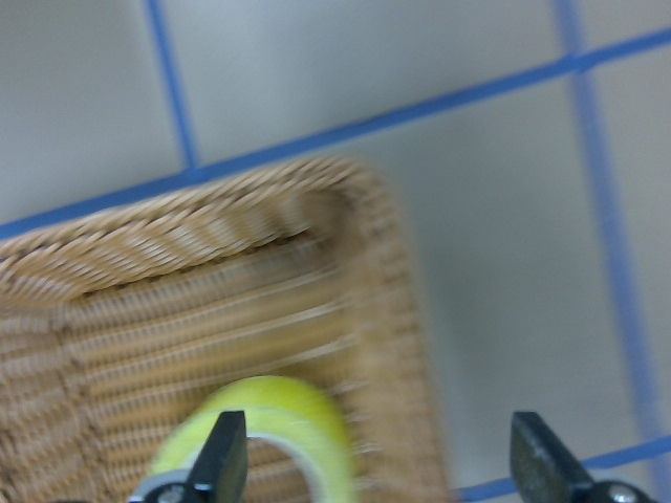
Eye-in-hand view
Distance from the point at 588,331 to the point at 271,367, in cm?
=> 22.0 cm.
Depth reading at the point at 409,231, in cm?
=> 33.9 cm.
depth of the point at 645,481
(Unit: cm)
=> 33.7 cm.
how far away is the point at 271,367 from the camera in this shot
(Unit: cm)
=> 33.4 cm.
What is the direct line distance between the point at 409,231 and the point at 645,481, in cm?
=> 24.1 cm.
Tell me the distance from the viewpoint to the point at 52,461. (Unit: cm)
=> 30.3 cm.
